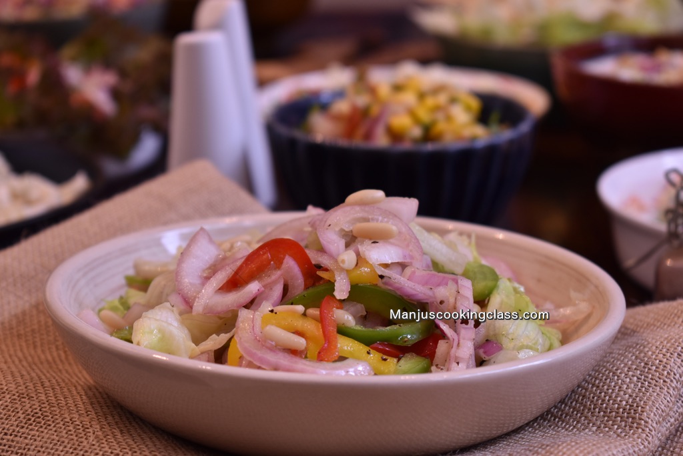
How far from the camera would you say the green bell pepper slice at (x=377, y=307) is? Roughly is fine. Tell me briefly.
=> The distance from the camera to the green bell pepper slice at (x=377, y=307) is 39 cm.
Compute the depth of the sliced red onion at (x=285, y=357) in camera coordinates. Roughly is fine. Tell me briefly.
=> The camera sees the sliced red onion at (x=285, y=357) at a depth of 37 cm.
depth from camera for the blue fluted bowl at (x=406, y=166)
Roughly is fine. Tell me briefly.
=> The depth of the blue fluted bowl at (x=406, y=166) is 58 cm.
